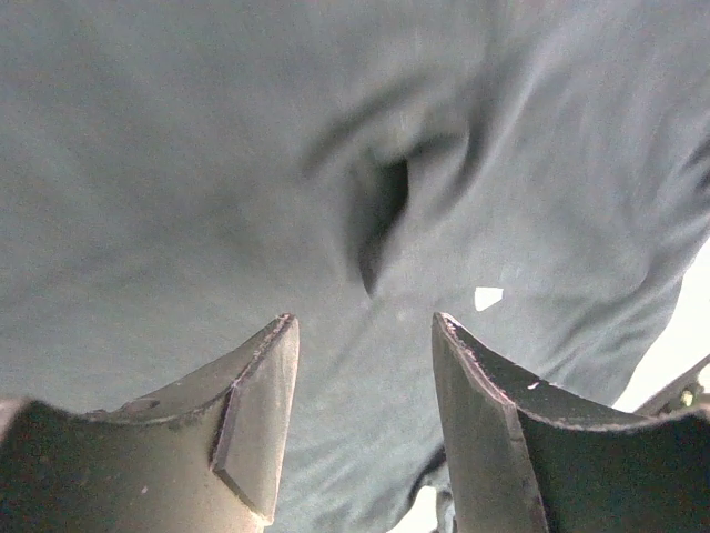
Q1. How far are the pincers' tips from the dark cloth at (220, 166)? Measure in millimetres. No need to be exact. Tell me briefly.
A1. 73 mm, roughly.

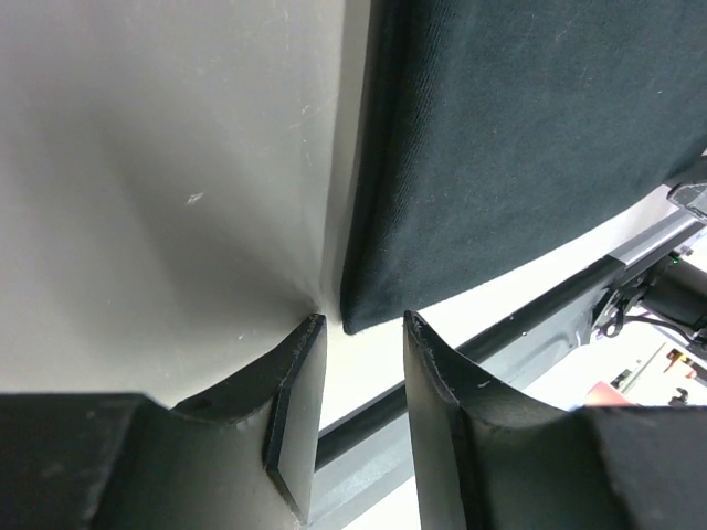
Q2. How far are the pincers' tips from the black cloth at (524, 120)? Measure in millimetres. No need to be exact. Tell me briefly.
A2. 84 mm, roughly.

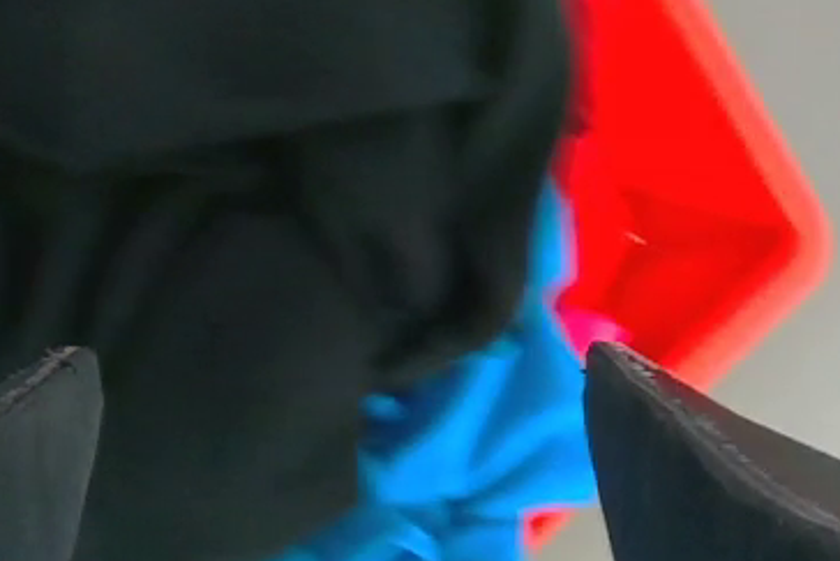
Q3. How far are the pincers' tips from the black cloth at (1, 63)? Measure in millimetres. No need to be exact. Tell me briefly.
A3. 100 mm, roughly.

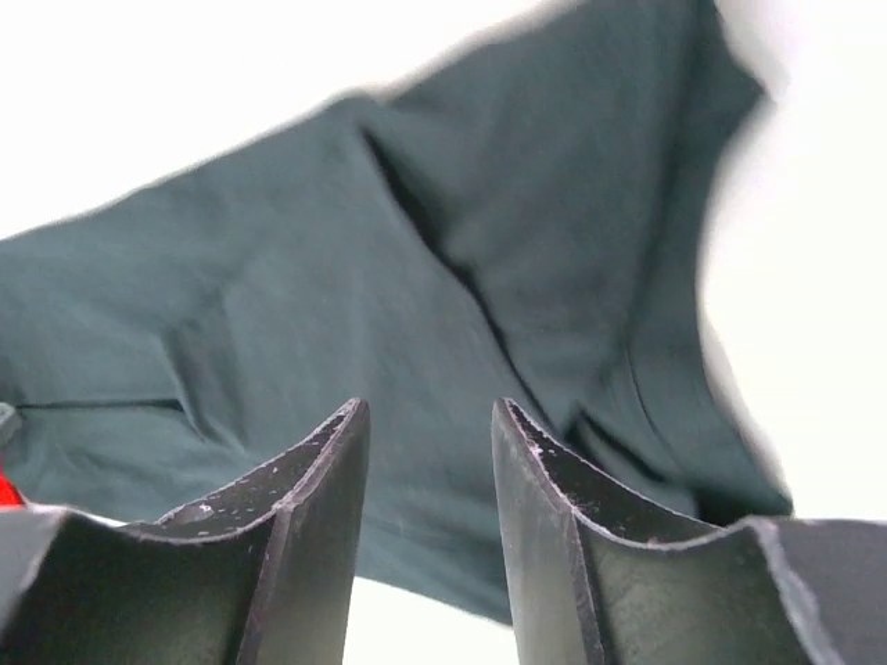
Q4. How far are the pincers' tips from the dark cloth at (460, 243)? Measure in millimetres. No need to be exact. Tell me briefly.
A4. 71 mm, roughly.

